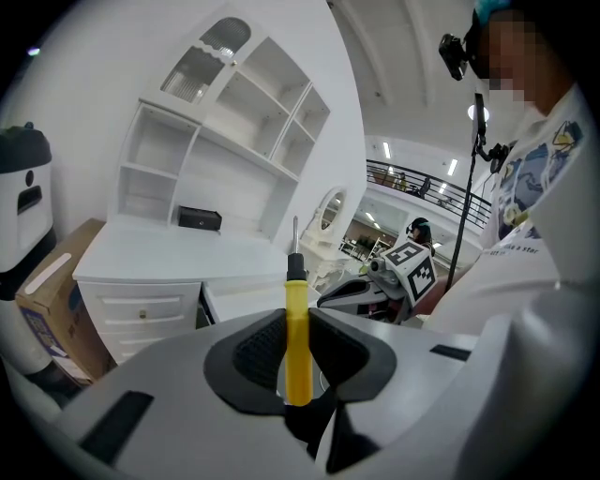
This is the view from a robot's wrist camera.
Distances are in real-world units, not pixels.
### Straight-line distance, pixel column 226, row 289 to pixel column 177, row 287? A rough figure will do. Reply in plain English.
Close to 188 mm.

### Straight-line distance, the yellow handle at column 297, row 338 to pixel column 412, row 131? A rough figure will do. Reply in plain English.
Close to 4833 mm.

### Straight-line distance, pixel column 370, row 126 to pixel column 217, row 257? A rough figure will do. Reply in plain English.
Close to 4962 mm.

